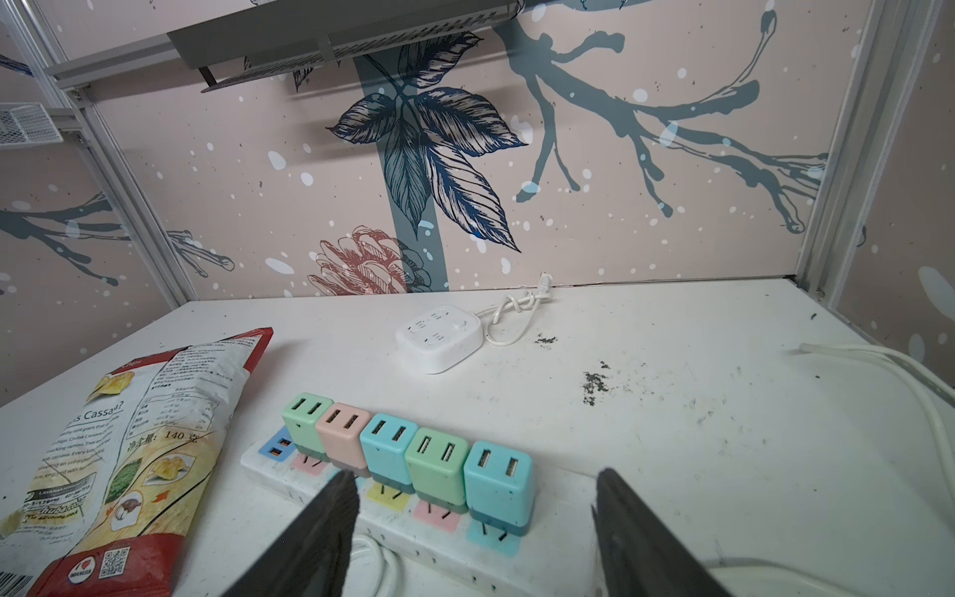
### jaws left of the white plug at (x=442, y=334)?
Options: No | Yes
No

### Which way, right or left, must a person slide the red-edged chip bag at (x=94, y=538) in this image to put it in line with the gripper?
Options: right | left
right

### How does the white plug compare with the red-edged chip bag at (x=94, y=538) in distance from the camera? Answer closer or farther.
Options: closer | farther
farther

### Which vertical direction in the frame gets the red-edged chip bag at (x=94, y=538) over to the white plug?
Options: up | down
up

